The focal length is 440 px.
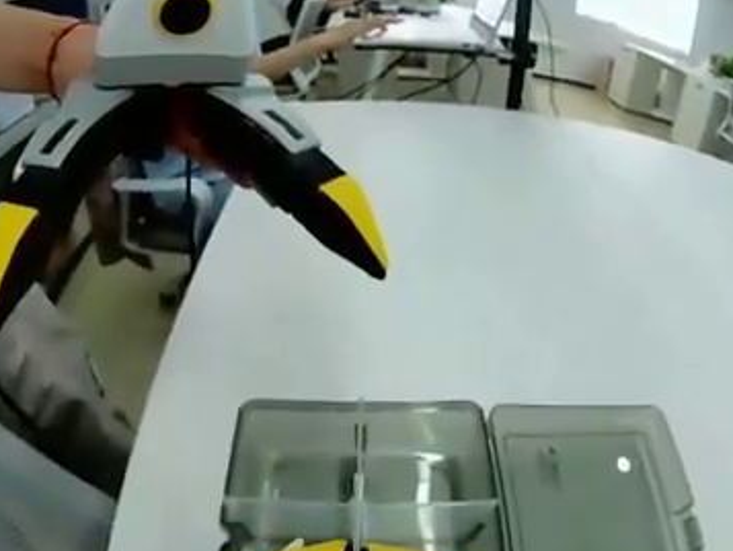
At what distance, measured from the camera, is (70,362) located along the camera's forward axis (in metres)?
0.33

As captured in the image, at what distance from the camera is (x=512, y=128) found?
623mm

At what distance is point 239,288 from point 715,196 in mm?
716

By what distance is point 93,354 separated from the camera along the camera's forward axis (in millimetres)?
1197

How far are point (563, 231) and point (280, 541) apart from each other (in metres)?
0.37

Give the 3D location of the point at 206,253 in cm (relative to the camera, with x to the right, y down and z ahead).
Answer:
(-13.8, -2.2, 36.0)

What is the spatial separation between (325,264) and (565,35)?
4.81 metres

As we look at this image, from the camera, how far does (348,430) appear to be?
0.20 metres

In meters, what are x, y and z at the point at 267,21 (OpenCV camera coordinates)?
(-0.910, -2.502, 3.635)

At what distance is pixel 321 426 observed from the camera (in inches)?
7.64

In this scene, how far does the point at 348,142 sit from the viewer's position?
547 mm

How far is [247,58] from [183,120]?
51mm

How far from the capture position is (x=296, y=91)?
2.15 m

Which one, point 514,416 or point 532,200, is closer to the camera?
point 514,416

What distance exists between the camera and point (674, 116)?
3.47 m

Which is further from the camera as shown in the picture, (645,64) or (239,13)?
(645,64)

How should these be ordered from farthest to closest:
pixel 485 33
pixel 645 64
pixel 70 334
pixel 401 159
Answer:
1. pixel 645 64
2. pixel 485 33
3. pixel 401 159
4. pixel 70 334

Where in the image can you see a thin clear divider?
[360,461]

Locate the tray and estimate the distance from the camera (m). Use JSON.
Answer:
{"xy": [284, 467], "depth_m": 0.209}
